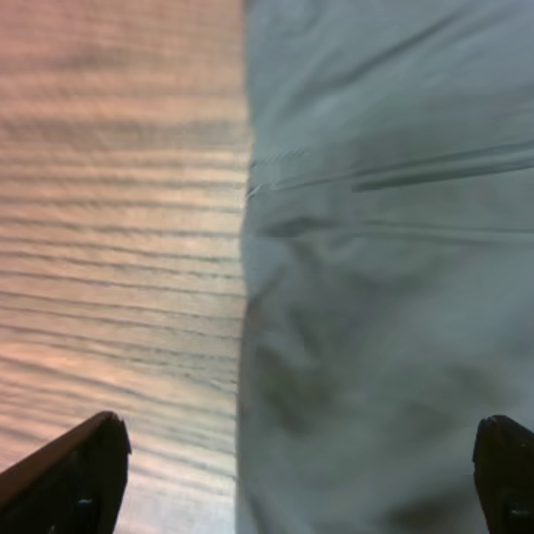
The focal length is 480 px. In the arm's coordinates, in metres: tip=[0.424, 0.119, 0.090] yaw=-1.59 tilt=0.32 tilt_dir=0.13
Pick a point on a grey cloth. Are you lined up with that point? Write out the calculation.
Grey cloth: pixel (509, 236)
Going straight down, the gripper lands at: (312, 326)
Offset right in the image ≈ 0.074 m
Offset up in the image ≈ 0.035 m
Image right, in the arm's axes = (cos(yaw), sin(yaw)) = (cos(-1.59), sin(-1.59)) = (-0.019, -1.000)
Image up, in the arm's axes = (-sin(yaw), cos(yaw)) = (1.000, -0.019)
Move = offset right · image right + offset up · image up = 0.074 · (-0.019, -1.000) + 0.035 · (1.000, -0.019) = (0.034, -0.075) m
Goal = tip + move = (0.424, 0.119) + (0.034, -0.075) = (0.458, 0.044) m
Length of the move = √(0.034² + (-0.075)²) = 0.082 m
Lined up (within 0.02 m)? 0.082 ≥ 0.02, so no
